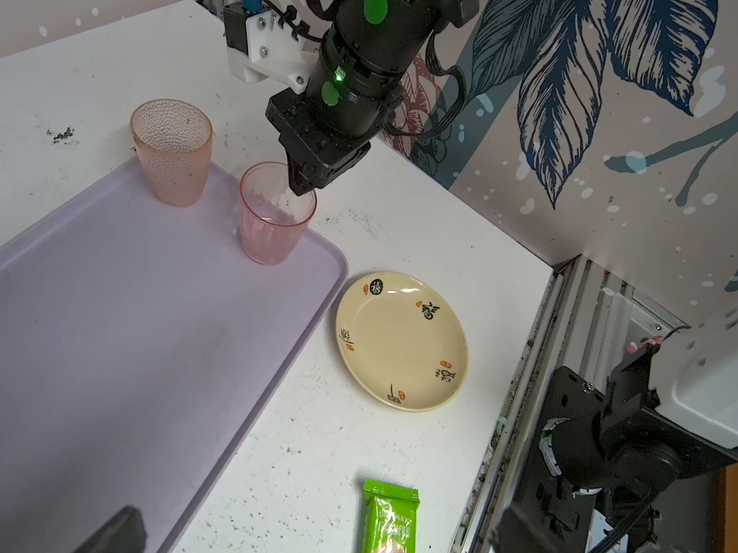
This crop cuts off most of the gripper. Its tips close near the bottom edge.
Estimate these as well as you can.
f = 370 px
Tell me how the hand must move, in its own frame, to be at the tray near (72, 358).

The fingertips will meet the tray near (72, 358) after a gripper-frame move of 20.6 centimeters left, 8.2 centimeters down and 20.2 centimeters forward.

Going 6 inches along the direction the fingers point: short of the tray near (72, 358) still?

Yes.

